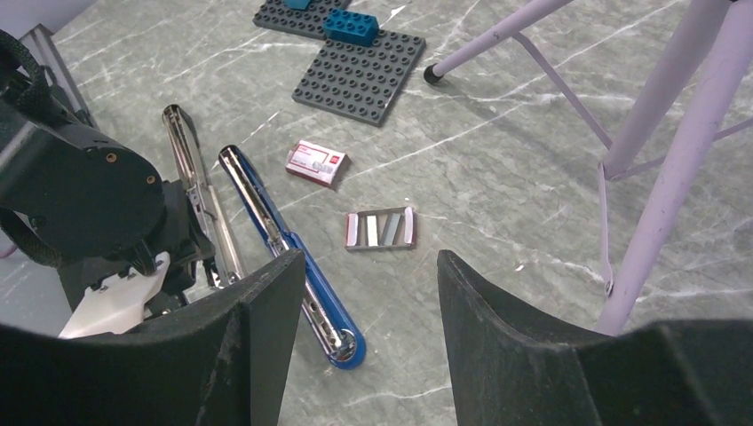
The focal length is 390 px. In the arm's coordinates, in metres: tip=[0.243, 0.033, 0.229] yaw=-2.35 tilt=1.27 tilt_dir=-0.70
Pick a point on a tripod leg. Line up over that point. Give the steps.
Tripod leg: at (730, 55)
Spot straight below the gripper: (435, 322)
Gap right in the image ~ 0.141 m
Gap up in the image ~ 0.072 m
Image right, in the arm's axes = (cos(yaw), sin(yaw)) = (cos(-2.35), sin(-2.35)) = (-0.703, -0.711)
Image up, in the arm's axes = (-sin(yaw), cos(yaw)) = (0.711, -0.703)
Move = gap right * image right + gap up * image up = 0.141 * (-0.703, -0.711) + 0.072 * (0.711, -0.703) = (-0.048, -0.151) m
Goal = tip + move = (0.243, 0.033) + (-0.048, -0.151) = (0.195, -0.118) m
Distance to move = sqrt((-0.048)**2 + (-0.151)**2) = 0.158 m
Lined up before the move (within 0.02 m)? 0.158 >= 0.02, so no
